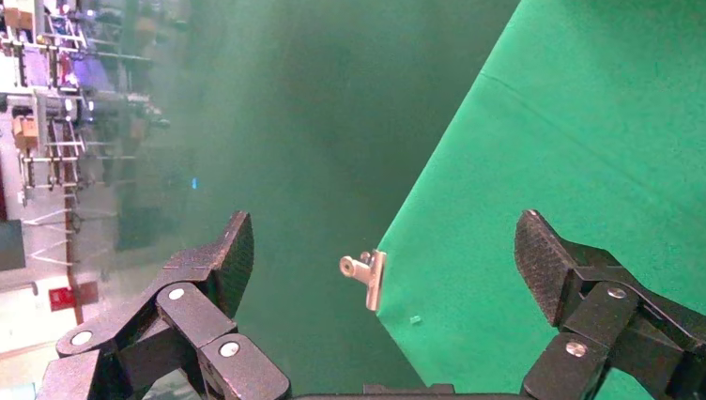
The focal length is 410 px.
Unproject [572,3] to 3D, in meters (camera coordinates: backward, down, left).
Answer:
(-0.295, -0.144, -0.161)

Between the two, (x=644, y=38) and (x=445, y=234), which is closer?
(x=644, y=38)

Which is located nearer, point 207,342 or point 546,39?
point 207,342

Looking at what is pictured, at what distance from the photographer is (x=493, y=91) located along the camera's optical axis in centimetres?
35.0

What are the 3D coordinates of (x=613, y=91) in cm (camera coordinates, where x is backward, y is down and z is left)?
(-28.0, -7.6, -18.2)

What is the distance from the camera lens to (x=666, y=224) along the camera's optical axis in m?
0.265

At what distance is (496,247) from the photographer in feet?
1.190

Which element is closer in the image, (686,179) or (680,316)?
(680,316)

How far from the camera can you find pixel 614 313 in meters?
0.094

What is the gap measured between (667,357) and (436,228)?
32.0cm

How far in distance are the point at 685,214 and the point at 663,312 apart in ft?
0.697

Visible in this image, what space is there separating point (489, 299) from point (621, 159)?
0.164m

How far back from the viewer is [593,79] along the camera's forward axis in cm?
28.9

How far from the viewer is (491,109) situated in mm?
352

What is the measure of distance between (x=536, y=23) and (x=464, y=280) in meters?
0.233

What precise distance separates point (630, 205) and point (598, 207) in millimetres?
21

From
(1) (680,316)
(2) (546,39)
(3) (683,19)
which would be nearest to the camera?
(1) (680,316)

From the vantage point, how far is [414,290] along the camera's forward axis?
44.4 centimetres

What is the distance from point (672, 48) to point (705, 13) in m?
0.022

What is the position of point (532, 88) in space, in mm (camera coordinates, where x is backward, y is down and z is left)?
(-323, -89, -144)

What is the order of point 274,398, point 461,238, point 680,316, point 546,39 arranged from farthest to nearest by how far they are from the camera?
point 461,238
point 546,39
point 680,316
point 274,398

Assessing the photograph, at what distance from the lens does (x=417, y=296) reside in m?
0.441

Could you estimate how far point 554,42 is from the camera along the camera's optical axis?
1.009 feet
